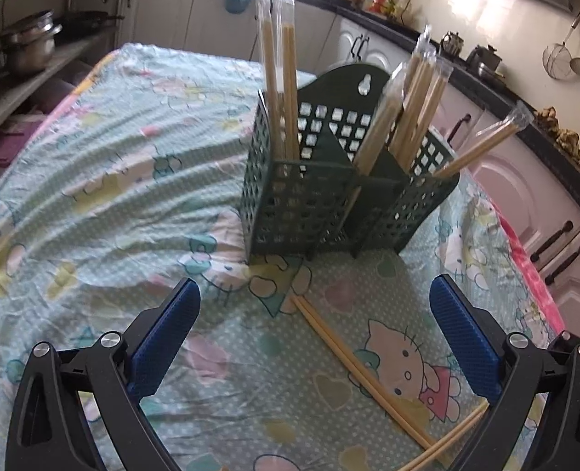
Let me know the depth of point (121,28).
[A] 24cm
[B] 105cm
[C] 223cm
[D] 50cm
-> [B]
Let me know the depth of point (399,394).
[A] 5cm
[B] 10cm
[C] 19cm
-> [C]
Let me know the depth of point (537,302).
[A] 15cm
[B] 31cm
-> [B]
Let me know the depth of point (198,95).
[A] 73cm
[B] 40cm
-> [B]
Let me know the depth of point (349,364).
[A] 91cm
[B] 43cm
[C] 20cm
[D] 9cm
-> [C]
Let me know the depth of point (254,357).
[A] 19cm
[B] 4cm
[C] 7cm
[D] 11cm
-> [A]
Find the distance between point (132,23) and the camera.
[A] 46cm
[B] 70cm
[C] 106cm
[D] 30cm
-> [C]
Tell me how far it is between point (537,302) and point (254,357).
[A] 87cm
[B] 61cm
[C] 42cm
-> [C]
